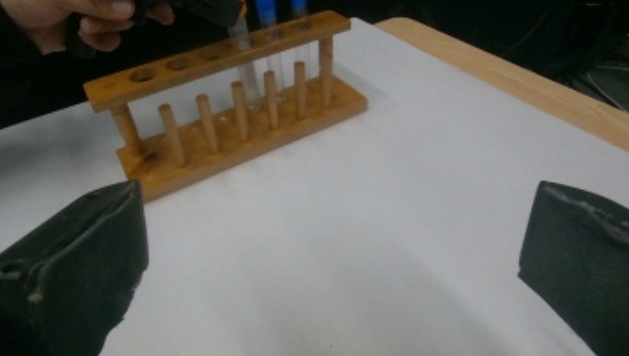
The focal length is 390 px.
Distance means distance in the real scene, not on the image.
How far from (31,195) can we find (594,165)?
0.490 metres

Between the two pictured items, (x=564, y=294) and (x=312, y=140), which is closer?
(x=564, y=294)

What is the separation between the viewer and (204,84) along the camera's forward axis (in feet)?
1.471

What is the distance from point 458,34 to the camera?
1.470 m

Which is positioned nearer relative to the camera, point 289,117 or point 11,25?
point 11,25

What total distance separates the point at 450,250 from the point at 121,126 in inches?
10.82

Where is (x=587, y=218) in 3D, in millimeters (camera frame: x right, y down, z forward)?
(51, 8, 74)

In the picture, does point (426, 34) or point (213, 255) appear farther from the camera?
point (426, 34)

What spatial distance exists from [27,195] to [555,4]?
4.969 ft

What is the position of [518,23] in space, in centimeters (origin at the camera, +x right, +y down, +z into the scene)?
(69.8, -53.1, 134.9)

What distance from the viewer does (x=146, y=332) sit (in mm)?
237

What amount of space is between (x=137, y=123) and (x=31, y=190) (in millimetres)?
117

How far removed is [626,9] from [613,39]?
15.8 cm

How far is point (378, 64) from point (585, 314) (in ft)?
1.418

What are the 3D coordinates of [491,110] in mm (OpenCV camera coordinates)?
(180, -69, 401)

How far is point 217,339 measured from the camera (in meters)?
0.234

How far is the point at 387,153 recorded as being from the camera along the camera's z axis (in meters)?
0.356

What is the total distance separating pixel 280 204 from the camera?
1.026ft

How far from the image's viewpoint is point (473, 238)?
287mm

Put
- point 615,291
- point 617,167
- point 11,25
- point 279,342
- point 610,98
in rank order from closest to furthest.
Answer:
point 615,291 < point 279,342 < point 11,25 < point 617,167 < point 610,98

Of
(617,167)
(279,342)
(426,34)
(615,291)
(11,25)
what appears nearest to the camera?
(615,291)

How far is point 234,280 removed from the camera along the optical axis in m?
0.263

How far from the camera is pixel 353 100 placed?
15.50 inches
